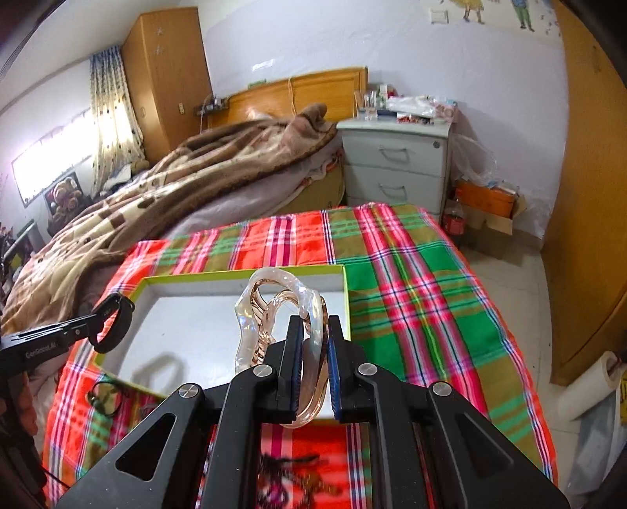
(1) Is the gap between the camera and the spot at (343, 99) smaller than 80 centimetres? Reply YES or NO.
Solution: NO.
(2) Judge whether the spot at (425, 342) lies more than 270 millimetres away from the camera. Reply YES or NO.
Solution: NO.
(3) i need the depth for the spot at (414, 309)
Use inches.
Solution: Roughly 8.7 inches.
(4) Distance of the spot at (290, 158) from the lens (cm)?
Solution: Roughly 69.6 centimetres.
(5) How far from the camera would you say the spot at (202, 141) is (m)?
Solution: Roughly 1.205 metres.
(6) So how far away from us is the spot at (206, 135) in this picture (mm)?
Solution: Roughly 1203 millimetres.
